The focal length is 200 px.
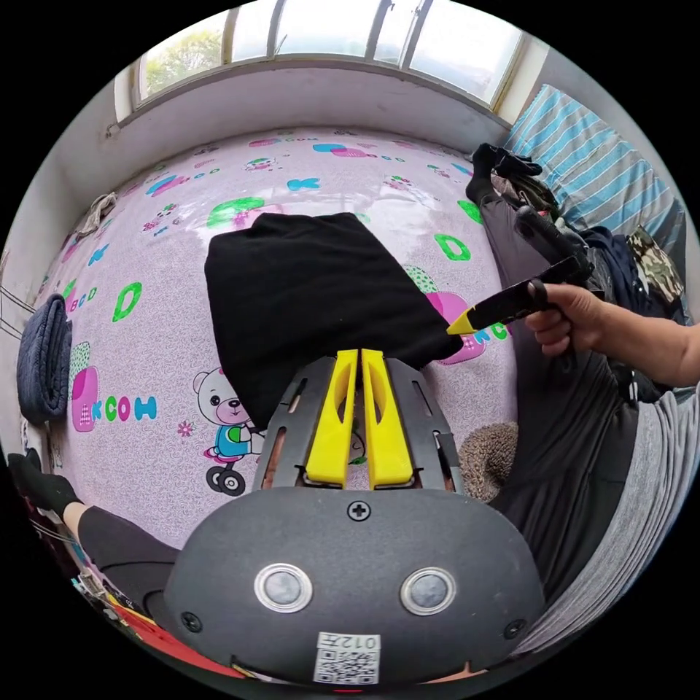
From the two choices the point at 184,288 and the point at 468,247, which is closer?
the point at 184,288

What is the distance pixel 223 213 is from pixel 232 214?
3.1 centimetres

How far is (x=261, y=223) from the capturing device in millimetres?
282

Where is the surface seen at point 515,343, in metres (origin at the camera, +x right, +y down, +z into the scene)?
(0.309, -0.023, 0.320)

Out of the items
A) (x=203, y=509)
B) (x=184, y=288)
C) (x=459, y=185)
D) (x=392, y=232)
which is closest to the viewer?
(x=203, y=509)

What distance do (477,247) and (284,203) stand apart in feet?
1.595

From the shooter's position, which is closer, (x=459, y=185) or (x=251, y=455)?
(x=251, y=455)

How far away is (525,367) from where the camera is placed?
0.275 metres

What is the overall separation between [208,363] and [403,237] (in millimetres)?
427

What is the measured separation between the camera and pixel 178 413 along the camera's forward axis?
0.691 ft

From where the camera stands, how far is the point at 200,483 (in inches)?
7.27

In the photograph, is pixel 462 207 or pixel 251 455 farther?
pixel 462 207

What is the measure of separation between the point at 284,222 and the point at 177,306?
0.752 ft

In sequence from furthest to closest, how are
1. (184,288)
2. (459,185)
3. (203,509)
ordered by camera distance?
1. (459,185)
2. (184,288)
3. (203,509)

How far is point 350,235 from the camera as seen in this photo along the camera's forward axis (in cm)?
29.1

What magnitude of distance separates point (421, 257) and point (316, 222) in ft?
0.698

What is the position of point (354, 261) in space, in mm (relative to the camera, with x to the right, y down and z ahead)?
(0, -133, 272)

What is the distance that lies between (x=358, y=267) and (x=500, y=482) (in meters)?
0.381

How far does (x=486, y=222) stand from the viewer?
43.6 cm

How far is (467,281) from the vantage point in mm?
370

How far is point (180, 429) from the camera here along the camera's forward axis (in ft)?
0.671

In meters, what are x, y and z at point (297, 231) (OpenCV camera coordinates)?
(-0.092, -0.200, 0.288)

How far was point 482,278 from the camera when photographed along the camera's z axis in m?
0.386
